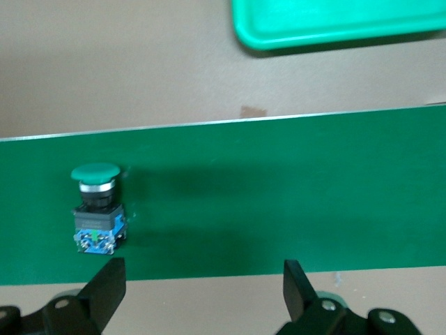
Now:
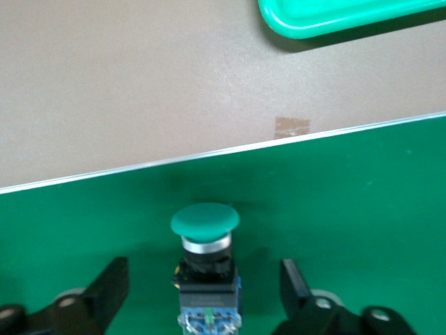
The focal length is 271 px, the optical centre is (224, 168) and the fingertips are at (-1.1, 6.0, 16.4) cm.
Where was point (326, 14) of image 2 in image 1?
[284, 32]
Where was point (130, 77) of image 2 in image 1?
[134, 64]
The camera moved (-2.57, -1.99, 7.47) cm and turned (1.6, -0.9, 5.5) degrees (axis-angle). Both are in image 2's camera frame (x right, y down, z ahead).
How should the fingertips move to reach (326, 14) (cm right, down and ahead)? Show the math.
Same point in image 1: (284, 32)
Lens distortion: small
Without the rotation = (284, 32) rotated by (-1.6, 0.9, -5.5) degrees = (275, 36)
Disparity in x = 275 - 326 = -51 px
Pixels from centre = 275 - 224 = 51 px
Depth = (focal length · move right - pixels from centre · move ahead) / disparity = (271 · (-2.57) - 51 · 7.47) / (-51) = (-696.47 - 380.97) / (-51) = -1077.44 / (-51) = 21.1 cm
Right of the camera ≈ 8.1 cm
Down from the camera ≈ -12.1 cm
Offset = (right, down, depth) - fingertips = (8.1, -12.1, 21.1) - (-1.1, 6.0, 16.4) = (9.2, -18.1, 4.7) cm
Is that point where the fingertips would close? no
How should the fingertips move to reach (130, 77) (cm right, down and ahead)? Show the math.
Same point in image 1: (134, 64)
Lens distortion: small
Without the rotation = (134, 64) rotated by (-1.6, 0.9, -5.5) degrees = (131, 82)
Disparity in y = 82 - 77 = 5 px, too small to triangulate
Depth by eye ≈ 23.0 cm
Right of the camera = (x - centre x) · depth / focal length = (130 - 224) · 23.0 / 271 = -8.0 cm
Down from the camera = (y - centre y) · depth / focal length = (77 - 168) · 23.0 / 271 = -7.7 cm
Offset = (right, down, depth) - fingertips = (-8.0, -7.7, 23.0) - (-1.1, 6.0, 16.4) = (-6.9, -13.7, 6.6) cm
Is that point where the fingertips would close? no
